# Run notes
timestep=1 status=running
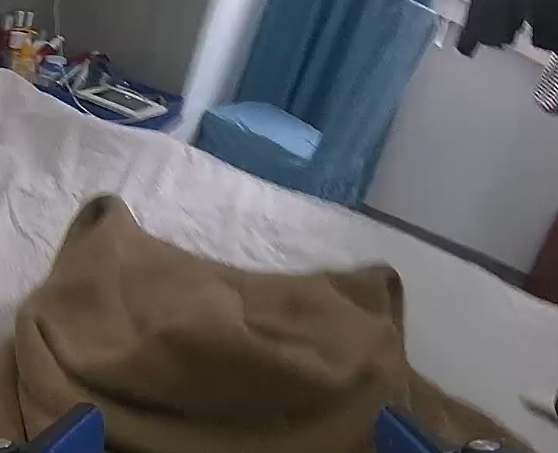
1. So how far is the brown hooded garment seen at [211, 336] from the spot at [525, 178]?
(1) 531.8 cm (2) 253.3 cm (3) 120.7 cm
(2)
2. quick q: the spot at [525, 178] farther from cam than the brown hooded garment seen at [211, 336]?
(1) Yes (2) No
(1)
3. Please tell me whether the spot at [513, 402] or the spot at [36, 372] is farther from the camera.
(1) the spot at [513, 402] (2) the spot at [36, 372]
(1)
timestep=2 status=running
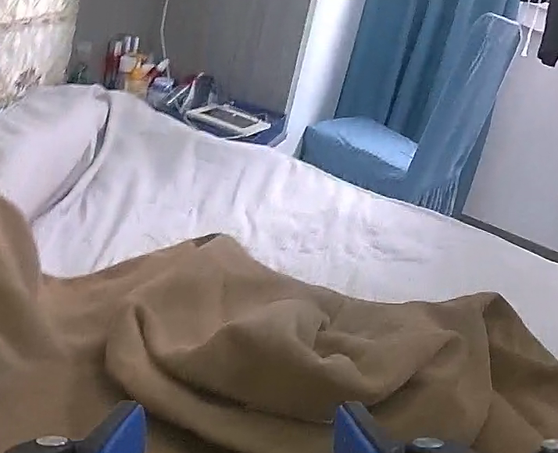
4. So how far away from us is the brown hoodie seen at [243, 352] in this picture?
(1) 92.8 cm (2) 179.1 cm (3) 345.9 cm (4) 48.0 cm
(4)
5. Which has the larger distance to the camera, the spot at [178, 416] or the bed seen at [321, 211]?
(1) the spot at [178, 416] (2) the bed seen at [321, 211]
(2)
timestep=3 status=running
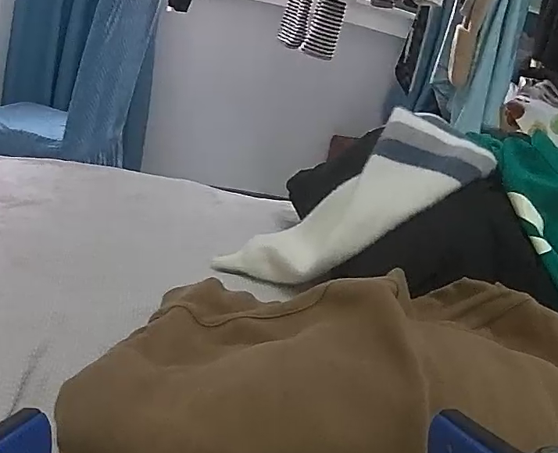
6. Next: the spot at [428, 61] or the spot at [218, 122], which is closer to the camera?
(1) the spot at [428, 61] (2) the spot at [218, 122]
(1)
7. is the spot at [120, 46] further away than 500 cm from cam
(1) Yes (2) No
(2)
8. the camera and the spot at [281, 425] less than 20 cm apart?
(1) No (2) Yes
(1)
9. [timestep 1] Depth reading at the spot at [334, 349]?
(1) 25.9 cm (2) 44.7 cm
(2)
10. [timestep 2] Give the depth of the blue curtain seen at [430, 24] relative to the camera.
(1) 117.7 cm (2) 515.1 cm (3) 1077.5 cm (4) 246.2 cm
(4)
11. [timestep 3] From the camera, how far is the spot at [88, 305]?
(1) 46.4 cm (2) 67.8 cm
(2)
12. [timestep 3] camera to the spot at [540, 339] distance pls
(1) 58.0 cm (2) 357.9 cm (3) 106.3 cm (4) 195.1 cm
(1)
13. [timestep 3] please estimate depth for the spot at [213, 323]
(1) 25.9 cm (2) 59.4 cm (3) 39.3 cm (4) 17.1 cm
(2)
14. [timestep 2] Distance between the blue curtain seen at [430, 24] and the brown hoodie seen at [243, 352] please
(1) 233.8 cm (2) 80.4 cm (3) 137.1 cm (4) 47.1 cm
(1)
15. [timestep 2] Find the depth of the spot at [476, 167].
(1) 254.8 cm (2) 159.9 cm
(1)
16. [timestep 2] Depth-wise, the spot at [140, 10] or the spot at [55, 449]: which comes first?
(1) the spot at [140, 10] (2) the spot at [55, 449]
(2)
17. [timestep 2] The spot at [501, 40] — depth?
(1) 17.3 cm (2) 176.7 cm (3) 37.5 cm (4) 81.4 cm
(2)
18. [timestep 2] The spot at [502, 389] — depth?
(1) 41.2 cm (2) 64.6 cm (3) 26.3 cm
(2)
